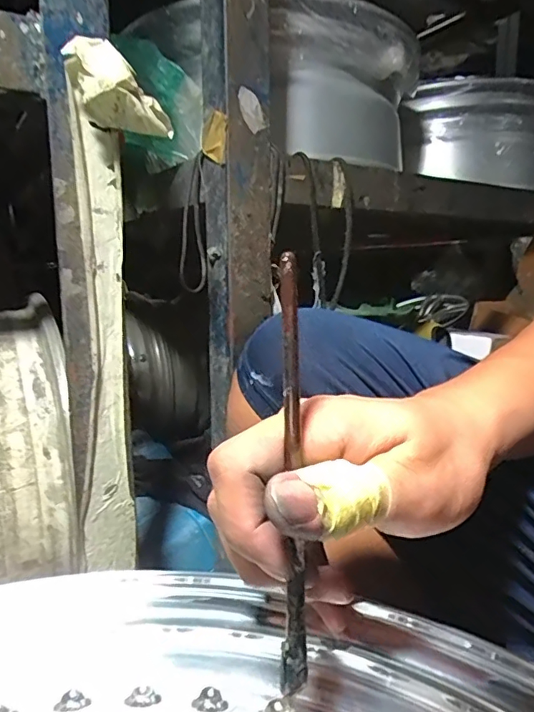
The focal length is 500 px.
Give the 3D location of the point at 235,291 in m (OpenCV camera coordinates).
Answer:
(-0.030, -0.061, 0.477)

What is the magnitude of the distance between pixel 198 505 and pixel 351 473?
0.436 m

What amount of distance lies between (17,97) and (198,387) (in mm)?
849

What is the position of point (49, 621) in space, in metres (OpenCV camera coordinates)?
(-0.100, 0.122, 0.231)

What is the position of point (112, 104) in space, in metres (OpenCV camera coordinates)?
(-0.104, -0.169, 0.338)

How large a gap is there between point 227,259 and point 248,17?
216 mm

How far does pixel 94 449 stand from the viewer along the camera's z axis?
39.3 centimetres

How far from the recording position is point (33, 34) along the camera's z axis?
33.9 centimetres

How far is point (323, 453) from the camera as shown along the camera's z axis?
0.588 feet

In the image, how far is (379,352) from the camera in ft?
1.072

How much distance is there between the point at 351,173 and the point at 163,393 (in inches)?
30.41

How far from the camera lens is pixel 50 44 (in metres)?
0.346

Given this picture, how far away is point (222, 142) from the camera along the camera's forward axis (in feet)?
1.506

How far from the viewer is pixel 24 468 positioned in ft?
1.431

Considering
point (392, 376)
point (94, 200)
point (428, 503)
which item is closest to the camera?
point (428, 503)

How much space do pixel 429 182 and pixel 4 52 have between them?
47.0 centimetres

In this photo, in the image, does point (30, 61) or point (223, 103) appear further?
point (223, 103)

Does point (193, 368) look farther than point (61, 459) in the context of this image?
Yes

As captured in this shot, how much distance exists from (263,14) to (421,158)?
0.591m

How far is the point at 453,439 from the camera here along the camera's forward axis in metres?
0.204

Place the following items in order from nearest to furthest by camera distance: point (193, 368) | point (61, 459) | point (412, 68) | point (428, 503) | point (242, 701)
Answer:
point (428, 503), point (242, 701), point (61, 459), point (412, 68), point (193, 368)

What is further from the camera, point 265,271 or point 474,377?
point 265,271

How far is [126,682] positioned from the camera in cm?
21.2
